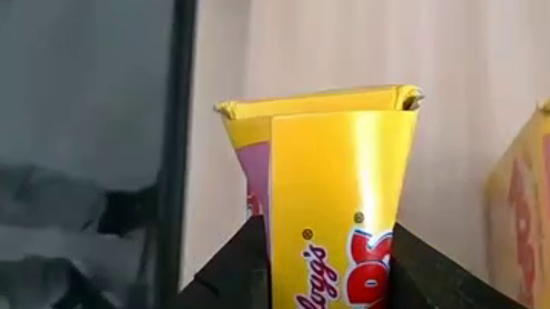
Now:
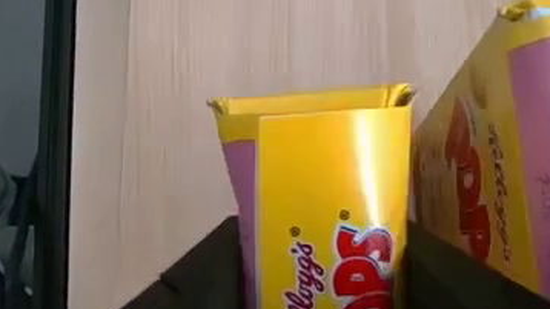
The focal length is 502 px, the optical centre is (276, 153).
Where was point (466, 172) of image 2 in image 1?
[521, 218]
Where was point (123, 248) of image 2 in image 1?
hidden
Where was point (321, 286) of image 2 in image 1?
moved
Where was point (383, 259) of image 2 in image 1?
moved
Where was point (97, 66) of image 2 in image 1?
[207, 106]
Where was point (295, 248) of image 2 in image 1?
moved
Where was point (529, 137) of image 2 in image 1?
out of view
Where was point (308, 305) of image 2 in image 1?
moved
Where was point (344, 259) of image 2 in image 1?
moved
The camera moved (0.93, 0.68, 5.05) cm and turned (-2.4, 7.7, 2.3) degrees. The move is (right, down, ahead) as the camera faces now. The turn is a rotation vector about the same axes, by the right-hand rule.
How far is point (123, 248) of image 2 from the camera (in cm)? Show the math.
In image 1: hidden, so can't triangulate
Estimated depth ≈ 24.2 cm
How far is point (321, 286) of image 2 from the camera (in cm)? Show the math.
In image 1: it moved, so can't triangulate
Estimated depth ≈ 8.4 cm
